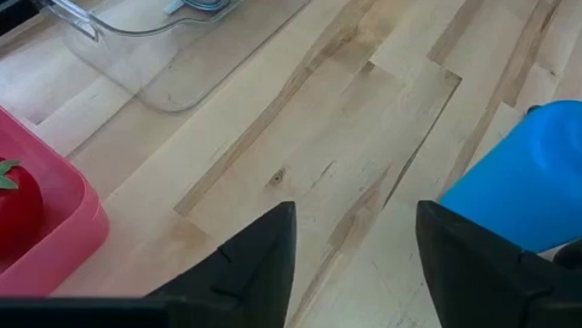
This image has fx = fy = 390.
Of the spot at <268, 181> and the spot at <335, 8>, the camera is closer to the spot at <268, 181>.
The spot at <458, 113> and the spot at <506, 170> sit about 16.1 cm from each other.
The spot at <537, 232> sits 20.6 cm from the camera.
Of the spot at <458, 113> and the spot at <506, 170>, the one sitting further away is the spot at <458, 113>.
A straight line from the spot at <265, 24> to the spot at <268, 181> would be 17.0 cm long.
